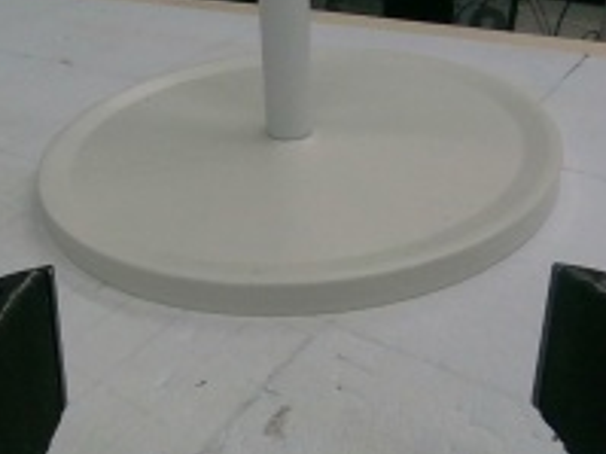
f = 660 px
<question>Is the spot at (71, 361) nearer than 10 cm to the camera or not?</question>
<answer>no</answer>
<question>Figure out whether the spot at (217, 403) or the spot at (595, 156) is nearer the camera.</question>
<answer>the spot at (217, 403)</answer>
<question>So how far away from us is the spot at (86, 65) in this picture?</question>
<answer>around 41 cm</answer>
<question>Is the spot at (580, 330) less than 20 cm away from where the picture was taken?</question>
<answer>yes</answer>
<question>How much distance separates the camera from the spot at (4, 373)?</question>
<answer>around 7 cm</answer>
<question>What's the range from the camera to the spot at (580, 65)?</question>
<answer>around 36 cm</answer>
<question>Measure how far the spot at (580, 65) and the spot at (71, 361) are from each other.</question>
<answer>around 30 cm</answer>
